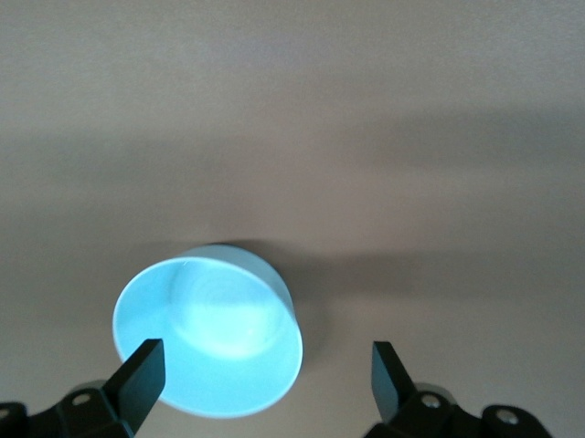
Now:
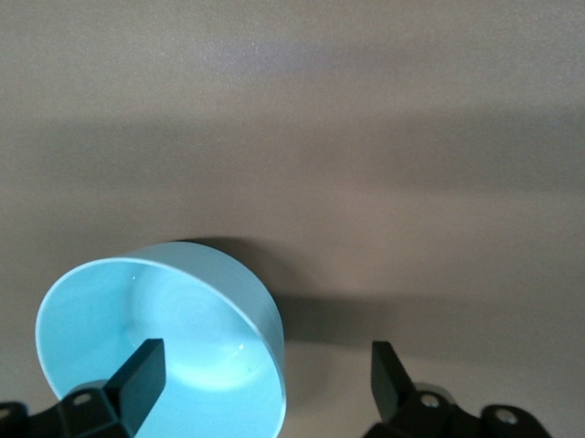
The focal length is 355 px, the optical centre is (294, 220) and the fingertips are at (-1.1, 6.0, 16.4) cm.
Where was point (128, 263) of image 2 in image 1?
[169, 263]
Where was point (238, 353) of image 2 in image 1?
[257, 326]
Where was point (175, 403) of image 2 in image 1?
[210, 369]
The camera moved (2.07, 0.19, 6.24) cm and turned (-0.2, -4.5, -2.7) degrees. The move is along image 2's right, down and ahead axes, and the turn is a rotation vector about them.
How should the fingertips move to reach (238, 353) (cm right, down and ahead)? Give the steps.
Match in image 1: (257, 326)
Lens distortion: small
With the camera's turn undone = (257, 326) rotated by (0.2, 4.5, 2.7) degrees = (280, 323)
Parallax in x = 280 - 238 = 42 px
Pixels from centre = 280 - 294 = -14 px
Depth = (focal length * move right - pixels from centre * move ahead) / parallax = (355 * 2.07 - (-14) * 6.24) / 42 = (734.85 - (-87.36)) / 42 = 822.21 / 42 = 19.6 cm
Right of the camera = (x - centre x) * depth / focal length = (238 - 294) * 19.6 / 355 = -3.1 cm
Down from the camera = (y - centre y) * depth / focal length = (353 - 220) * 19.6 / 355 = 7.3 cm
From the fingertips = (right, down, depth) - fingertips = (-3.1, 7.3, 19.6) - (-1.1, 6.0, 16.4) = (-2.0, 1.3, 3.2) cm
Between the fingers? no
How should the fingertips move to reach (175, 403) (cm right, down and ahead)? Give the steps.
Match in image 1: (210, 369)
Lens distortion: small
With the camera's turn undone = (210, 369) rotated by (0.2, 4.5, 2.7) degrees = (232, 362)
Parallax in x = 232 - 175 = 57 px
Pixels from centre = 232 - 294 = -62 px
Depth = (focal length * move right - pixels from centre * move ahead) / parallax = (355 * 2.07 - (-62) * 6.24) / 57 = (734.85 - (-386.88)) / 57 = 1121.73 / 57 = 19.7 cm
Right of the camera: about -6.6 cm
Down from the camera: about 10.4 cm
From the fingertips = (right, down, depth) - fingertips = (-6.6, 10.4, 19.7) - (-1.1, 6.0, 16.4) = (-5.5, 4.4, 3.3) cm
Between the fingers? no
